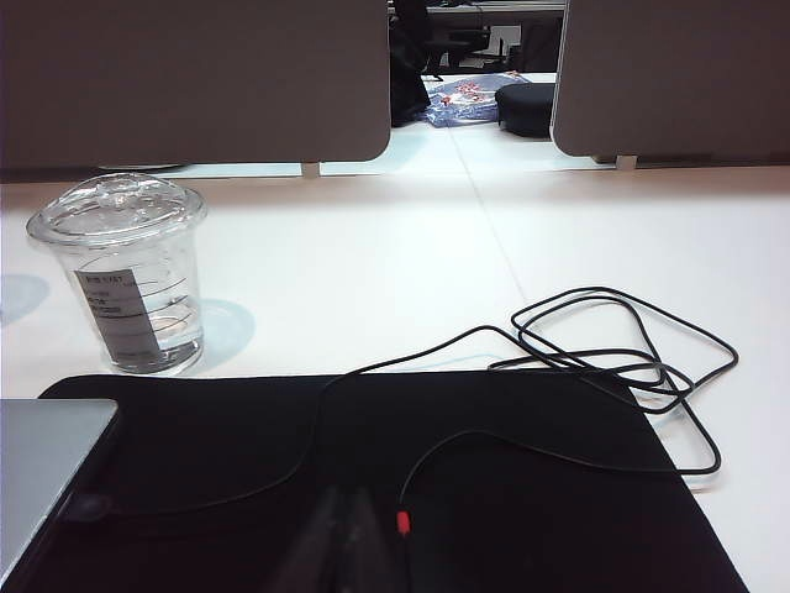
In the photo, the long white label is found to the left of the gripper.
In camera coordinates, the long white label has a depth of 32.3 cm.
